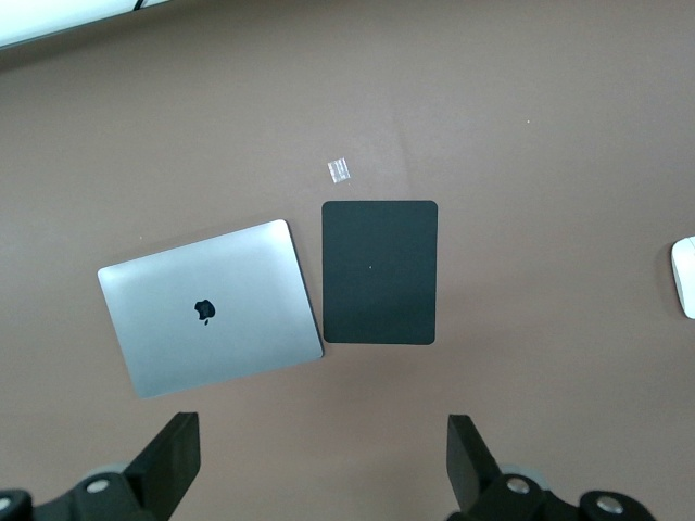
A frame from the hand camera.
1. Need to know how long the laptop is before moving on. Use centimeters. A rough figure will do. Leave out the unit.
30
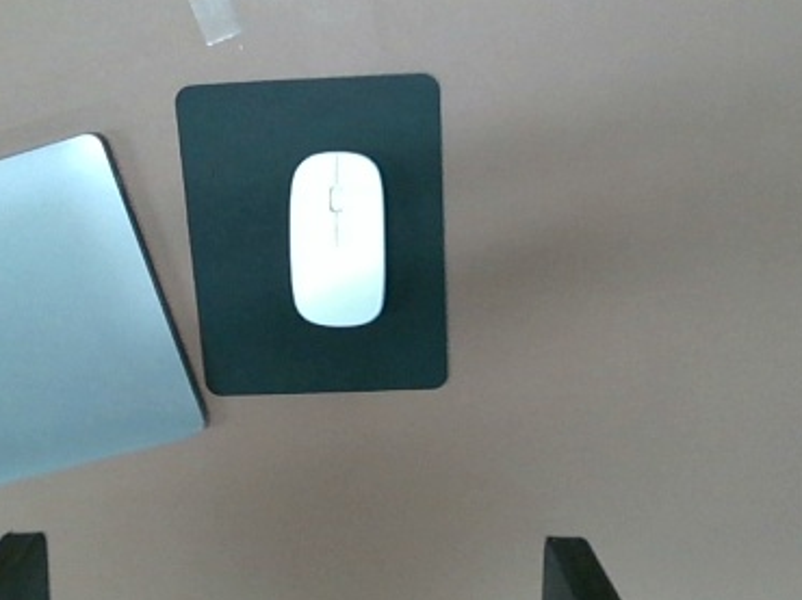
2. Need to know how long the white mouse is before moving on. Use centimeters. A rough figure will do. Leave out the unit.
10
